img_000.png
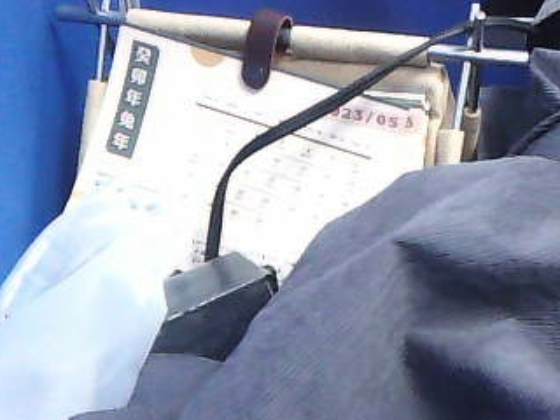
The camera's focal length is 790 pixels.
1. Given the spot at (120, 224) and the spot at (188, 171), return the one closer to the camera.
the spot at (120, 224)
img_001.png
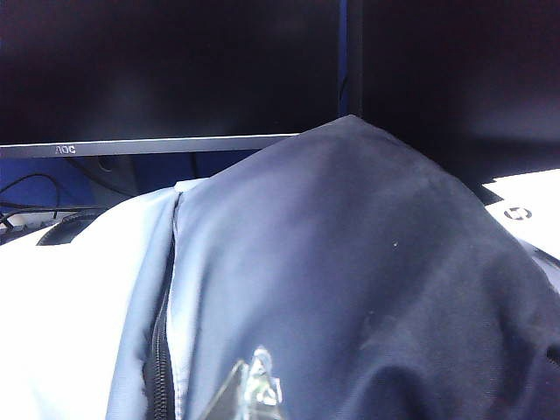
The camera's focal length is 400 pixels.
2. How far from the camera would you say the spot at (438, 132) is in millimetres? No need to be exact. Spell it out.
four hundred nine millimetres
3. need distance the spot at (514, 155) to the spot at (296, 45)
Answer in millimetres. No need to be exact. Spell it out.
two hundred fifty-two millimetres
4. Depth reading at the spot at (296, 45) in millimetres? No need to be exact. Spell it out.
four hundred thirty-three millimetres
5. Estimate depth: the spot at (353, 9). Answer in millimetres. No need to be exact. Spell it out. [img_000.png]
five hundred forty-three millimetres
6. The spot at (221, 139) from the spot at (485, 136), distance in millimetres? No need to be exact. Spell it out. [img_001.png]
two hundred eighty-one millimetres
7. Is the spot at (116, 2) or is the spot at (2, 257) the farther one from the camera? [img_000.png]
the spot at (116, 2)
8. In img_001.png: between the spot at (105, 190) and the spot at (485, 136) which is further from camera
the spot at (105, 190)
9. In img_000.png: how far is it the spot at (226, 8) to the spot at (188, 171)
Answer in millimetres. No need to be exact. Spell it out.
one hundred eighty-four millimetres
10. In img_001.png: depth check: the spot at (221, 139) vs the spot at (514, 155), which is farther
the spot at (221, 139)
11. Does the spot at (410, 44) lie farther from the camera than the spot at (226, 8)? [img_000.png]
nope
